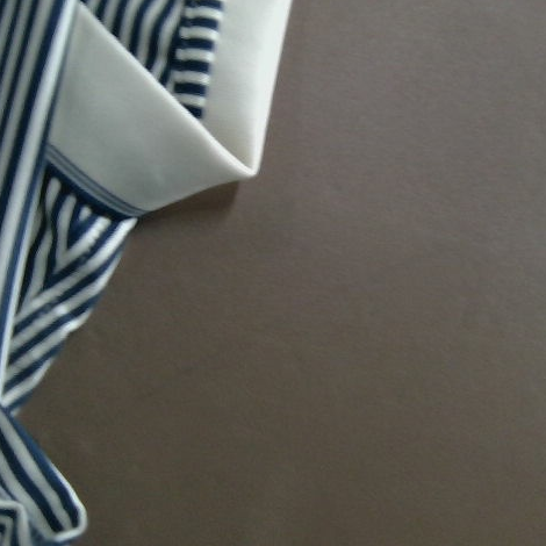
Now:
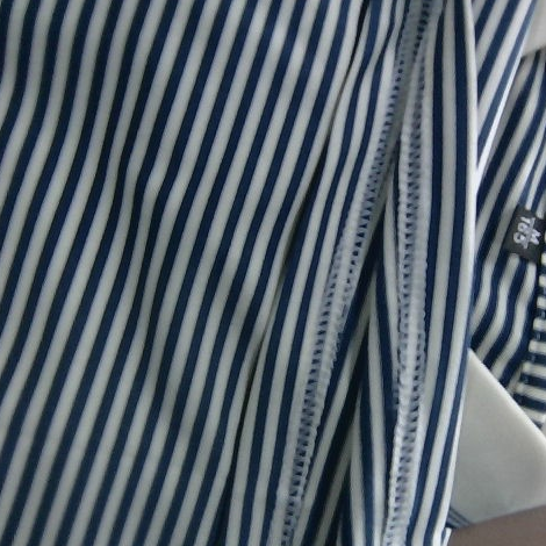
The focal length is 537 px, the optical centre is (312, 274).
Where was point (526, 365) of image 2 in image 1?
[178, 53]
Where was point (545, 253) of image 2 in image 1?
out of view
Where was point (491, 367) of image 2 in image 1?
[149, 62]
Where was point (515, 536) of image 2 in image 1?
[203, 236]
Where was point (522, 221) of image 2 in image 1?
out of view
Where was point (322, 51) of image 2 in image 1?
out of view
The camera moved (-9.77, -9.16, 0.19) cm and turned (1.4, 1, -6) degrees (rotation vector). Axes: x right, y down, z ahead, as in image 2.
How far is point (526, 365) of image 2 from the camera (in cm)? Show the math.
Match in image 1: (178, 53)
Lens distortion: small
Corrected for the turn = (178, 53) rotated by (-1.4, -1, 6) degrees = (192, 54)
Disparity in x = 192 - 526 = -334 px
Pixels from centre = 192 - 312 = -120 px
Depth = (focal length * move right - pixels from centre * move ahead) / disparity = (537 * (-9.77) - (-120) * 0.19) / (-334) = (-5246.49 - (-22.8)) / (-334) = -5223.69 / (-334) = 15.6 cm
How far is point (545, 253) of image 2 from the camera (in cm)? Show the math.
Match in image 1: out of view, so can't triangulate
Estimated depth ≈ 16.2 cm
